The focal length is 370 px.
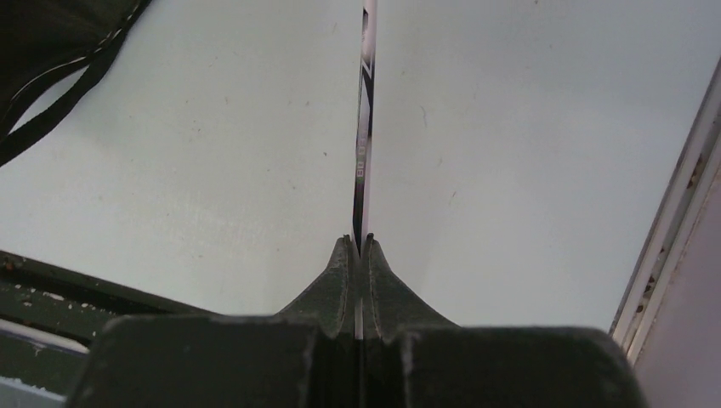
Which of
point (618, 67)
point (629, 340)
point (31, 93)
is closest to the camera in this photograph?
point (618, 67)

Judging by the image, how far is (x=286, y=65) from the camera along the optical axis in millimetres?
318

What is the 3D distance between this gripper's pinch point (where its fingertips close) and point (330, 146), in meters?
0.191

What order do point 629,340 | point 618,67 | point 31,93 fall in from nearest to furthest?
point 618,67, point 31,93, point 629,340

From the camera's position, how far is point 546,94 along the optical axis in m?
0.295

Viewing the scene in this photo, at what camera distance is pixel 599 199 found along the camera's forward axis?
1.001 feet

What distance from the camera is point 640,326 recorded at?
34.1cm

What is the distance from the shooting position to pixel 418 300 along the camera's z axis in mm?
86

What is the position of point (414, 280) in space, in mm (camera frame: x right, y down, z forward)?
(47, 71, 339)

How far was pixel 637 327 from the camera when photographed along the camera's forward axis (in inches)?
13.42

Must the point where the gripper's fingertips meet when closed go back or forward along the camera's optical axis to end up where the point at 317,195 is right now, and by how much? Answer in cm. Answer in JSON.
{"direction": "forward", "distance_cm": 18.6}

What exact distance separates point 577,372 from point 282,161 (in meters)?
0.322

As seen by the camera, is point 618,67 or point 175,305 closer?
point 618,67

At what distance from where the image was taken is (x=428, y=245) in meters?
0.331

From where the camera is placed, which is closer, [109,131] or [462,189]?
[462,189]

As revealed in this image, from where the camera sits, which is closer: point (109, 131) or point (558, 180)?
point (558, 180)

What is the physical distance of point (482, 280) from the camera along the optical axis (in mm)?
331

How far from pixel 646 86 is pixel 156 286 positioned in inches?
18.87

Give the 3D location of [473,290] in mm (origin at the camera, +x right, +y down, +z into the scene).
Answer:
(100, 78, 334)

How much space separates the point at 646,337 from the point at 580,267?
11.1cm

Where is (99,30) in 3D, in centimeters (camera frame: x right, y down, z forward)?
(-22.5, -14.8, 30.8)

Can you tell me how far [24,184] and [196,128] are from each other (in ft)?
0.670

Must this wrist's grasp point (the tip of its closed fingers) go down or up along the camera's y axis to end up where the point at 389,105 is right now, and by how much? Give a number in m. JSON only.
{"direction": "up", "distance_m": 0.101}

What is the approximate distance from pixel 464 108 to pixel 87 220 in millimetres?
387

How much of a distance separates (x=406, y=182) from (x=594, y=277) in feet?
0.604

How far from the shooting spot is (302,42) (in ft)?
1.027

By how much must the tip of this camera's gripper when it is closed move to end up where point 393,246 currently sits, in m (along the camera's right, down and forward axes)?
(0.028, 0.021, 0.186)
